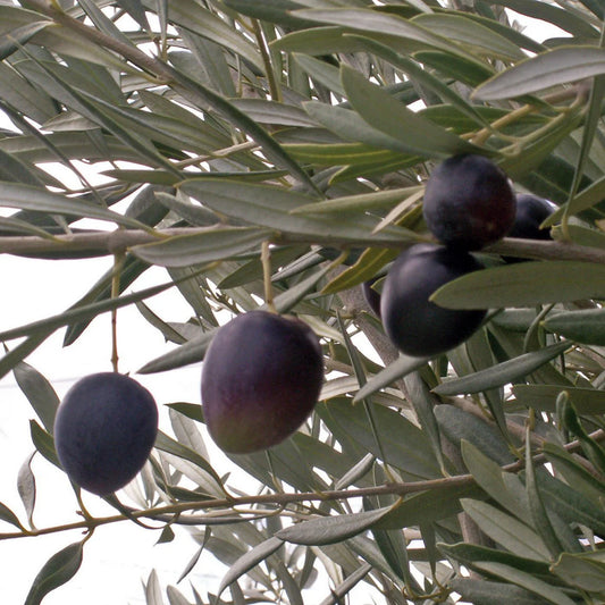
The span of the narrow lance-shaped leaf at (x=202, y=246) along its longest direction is 0.9 in.
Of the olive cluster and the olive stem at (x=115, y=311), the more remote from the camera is the olive stem.
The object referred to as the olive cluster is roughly 1.3 in long.
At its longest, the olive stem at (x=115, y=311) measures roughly 0.8 in.
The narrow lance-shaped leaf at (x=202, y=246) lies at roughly 8.9 in from the camera.
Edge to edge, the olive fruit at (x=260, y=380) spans 0.8 in.
